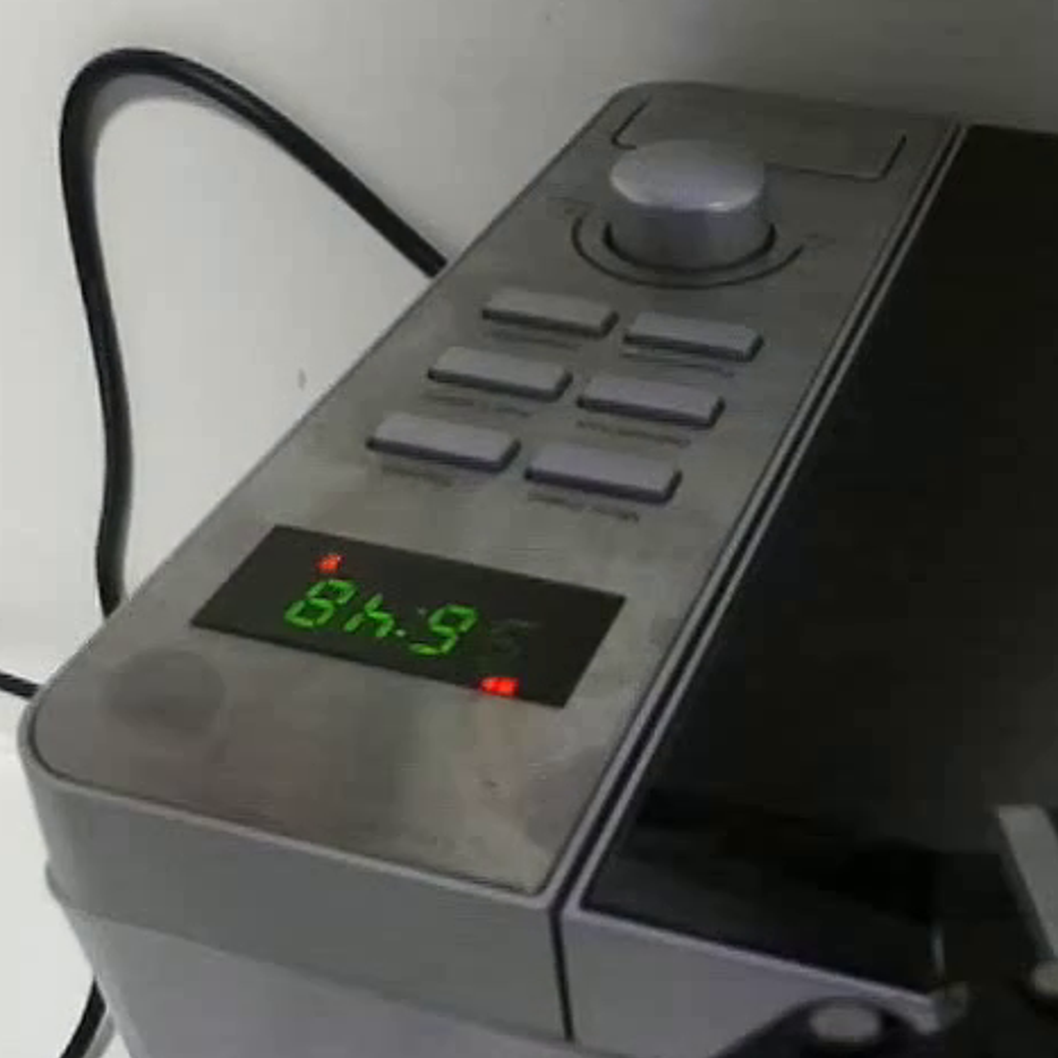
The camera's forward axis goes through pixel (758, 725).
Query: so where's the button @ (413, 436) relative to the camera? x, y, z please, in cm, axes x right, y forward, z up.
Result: (-5.5, 24.6, 4.6)
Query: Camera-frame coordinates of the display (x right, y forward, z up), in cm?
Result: (-4.9, 21.6, 1.6)
